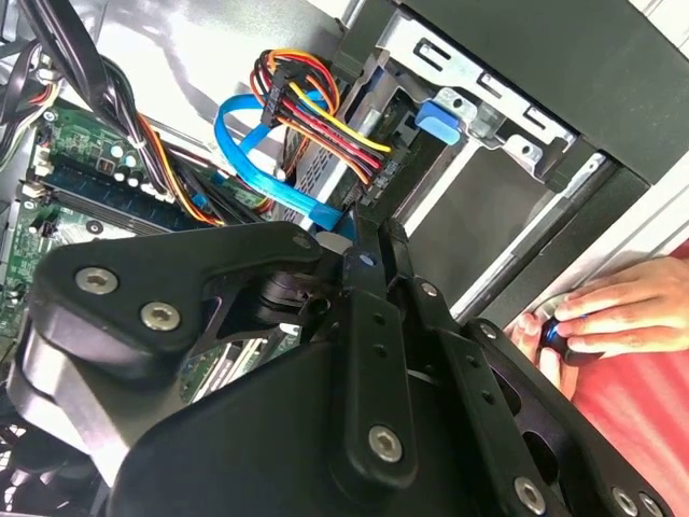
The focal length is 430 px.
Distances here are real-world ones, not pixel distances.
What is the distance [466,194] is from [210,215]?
0.562 feet

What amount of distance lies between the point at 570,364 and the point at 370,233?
1.287ft

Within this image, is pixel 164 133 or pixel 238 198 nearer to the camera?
pixel 238 198

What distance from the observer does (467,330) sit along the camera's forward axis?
0.123 metres

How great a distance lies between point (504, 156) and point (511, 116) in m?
0.095

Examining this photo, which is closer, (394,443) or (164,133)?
(394,443)

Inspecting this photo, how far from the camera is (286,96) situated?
0.157m

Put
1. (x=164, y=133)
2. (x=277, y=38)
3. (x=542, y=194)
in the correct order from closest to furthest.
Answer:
(x=542, y=194), (x=277, y=38), (x=164, y=133)

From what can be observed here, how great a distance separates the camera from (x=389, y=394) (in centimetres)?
7.5

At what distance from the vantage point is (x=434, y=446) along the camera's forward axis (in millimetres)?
79

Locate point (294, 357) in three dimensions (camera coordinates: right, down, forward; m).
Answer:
(-0.010, 0.020, 0.084)

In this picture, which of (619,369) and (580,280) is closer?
(580,280)

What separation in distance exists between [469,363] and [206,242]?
0.213 feet

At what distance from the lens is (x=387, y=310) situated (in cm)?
9.8

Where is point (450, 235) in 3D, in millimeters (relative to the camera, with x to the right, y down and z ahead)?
(65, -12, 257)

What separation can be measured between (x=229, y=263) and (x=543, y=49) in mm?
115

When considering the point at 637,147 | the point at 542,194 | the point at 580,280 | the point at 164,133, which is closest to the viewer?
the point at 637,147

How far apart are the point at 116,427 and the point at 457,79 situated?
133mm

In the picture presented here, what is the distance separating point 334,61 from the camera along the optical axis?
0.131 metres

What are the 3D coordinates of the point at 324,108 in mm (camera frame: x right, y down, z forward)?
(-9, -75, 216)

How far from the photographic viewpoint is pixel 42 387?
0.246 ft

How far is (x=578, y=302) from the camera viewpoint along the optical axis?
16.49 inches

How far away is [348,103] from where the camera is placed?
20.5cm
